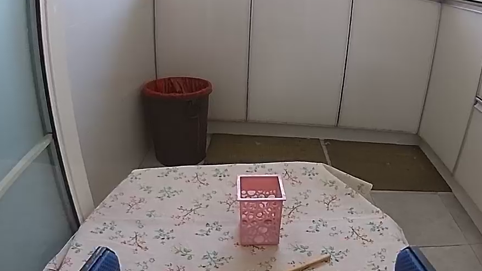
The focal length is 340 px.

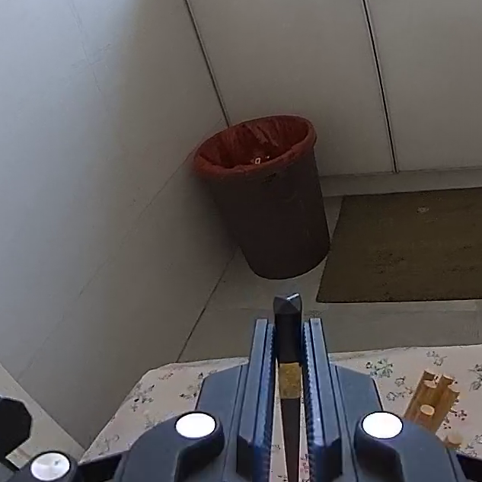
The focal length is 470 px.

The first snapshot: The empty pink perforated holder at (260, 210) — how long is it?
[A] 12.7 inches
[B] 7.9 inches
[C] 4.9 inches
[C] 4.9 inches
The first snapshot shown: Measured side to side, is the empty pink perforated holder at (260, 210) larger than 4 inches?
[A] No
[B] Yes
[A] No
